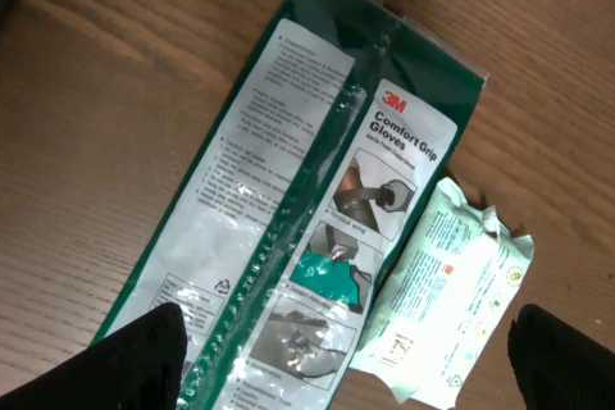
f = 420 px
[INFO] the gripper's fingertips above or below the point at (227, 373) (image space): Above.
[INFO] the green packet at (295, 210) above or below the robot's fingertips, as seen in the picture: Above.
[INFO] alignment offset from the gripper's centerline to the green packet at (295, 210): Left by 28 millimeters, down by 49 millimeters.
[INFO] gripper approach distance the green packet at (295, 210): 136 millimeters.
